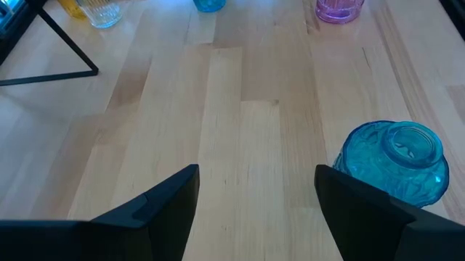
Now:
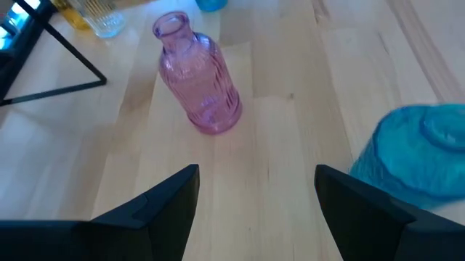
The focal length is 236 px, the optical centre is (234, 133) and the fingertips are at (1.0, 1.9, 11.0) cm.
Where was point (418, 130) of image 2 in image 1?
[380, 144]
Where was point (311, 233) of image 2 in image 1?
[282, 234]
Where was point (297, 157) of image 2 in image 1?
[276, 161]
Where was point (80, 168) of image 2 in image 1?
[63, 158]
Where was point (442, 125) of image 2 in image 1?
[401, 142]
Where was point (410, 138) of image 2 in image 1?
[375, 151]
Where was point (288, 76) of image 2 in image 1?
[275, 82]
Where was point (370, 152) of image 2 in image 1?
[340, 161]
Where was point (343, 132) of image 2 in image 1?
[321, 140]
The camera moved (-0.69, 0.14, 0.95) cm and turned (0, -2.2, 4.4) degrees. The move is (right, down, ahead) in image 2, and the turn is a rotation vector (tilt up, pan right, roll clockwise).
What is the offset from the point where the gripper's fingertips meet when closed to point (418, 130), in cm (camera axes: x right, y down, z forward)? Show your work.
Match in image 1: (380, 144)
Lens distortion: small
Without the rotation = (380, 144) rotated by (0, 2.2, -4.4) degrees = (393, 132)
Shift in x = 393 − 418 = -25 px
Pixels from centre = 393 − 234 = 159 px
Depth = (focal length × move right − pixels from centre × move ahead) ÷ shift = (236 × (-0.69) − 159 × 0.95) ÷ (-25) = (-162.84 − 151.05) ÷ (-25) = -313.89 ÷ (-25) = 12.6 cm
Right of the camera ≈ 10.0 cm
Down from the camera ≈ -0.2 cm
From the fingertips = (right, down, depth) − fingertips = (10.0, -0.2, 12.6) − (1.0, 1.9, 11.0) = (9.0, -2.1, 1.6) cm
If I closed now, would that point be between the fingertips? no
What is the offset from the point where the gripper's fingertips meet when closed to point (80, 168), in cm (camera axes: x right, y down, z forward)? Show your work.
Match in image 1: (63, 158)
Lens distortion: small
Without the rotation = (63, 158) rotated by (0, 2.2, -4.4) degrees = (79, 170)
Shift in y = 170 − 168 = 2 px, too small to triangulate
Depth ≈ 28.8 cm
Right of the camera ≈ -19.1 cm
Down from the camera ≈ 4.4 cm
From the fingertips = (right, down, depth) − fingertips = (-19.1, 4.4, 28.8) − (1.0, 1.9, 11.0) = (-20.1, 2.5, 17.8) cm
If I closed now, would that point be between the fingertips? no
